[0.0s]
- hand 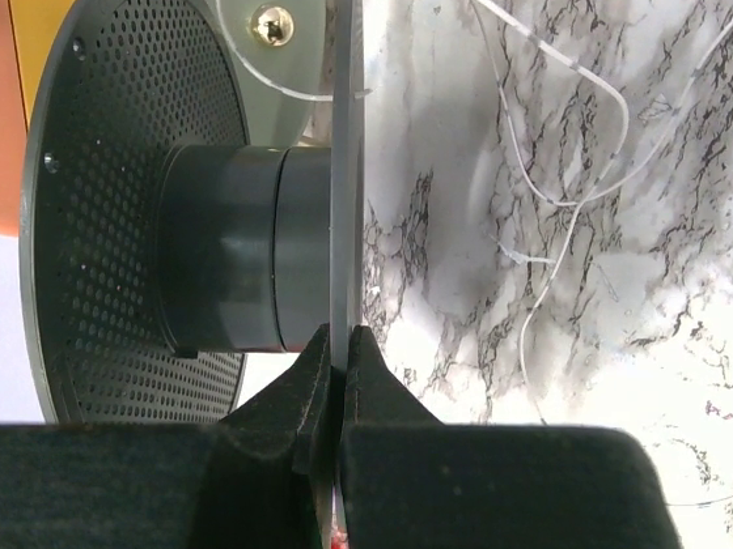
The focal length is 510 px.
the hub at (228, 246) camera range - 16cm
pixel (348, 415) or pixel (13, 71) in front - Pixel (348, 415)
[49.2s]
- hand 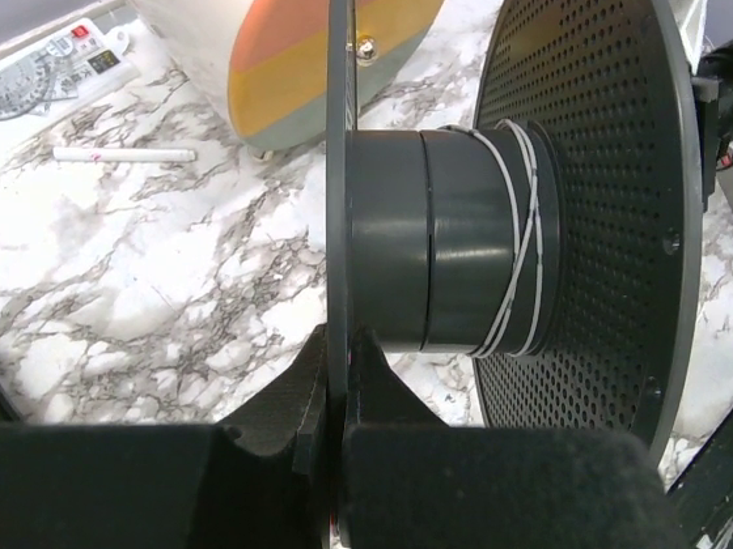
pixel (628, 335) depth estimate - 12cm
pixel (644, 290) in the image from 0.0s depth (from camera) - 20cm
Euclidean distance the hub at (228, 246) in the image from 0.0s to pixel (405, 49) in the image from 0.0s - 18cm
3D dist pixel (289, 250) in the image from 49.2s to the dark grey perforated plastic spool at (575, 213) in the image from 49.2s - 36cm
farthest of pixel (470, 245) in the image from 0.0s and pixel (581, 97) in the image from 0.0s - Pixel (470, 245) in the image from 0.0s
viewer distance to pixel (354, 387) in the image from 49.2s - 10cm
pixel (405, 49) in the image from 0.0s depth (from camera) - 28cm
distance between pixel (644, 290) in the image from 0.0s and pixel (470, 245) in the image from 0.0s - 9cm
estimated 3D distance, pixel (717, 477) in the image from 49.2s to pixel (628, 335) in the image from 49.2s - 52cm
